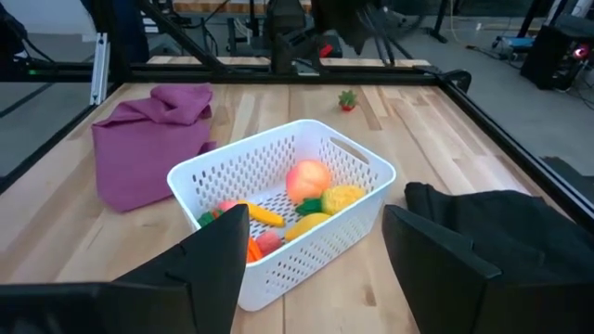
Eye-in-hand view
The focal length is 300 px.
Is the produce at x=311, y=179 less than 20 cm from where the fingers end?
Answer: No
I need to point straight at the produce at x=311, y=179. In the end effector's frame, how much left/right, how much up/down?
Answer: Right 0.7 cm, then down 8.3 cm
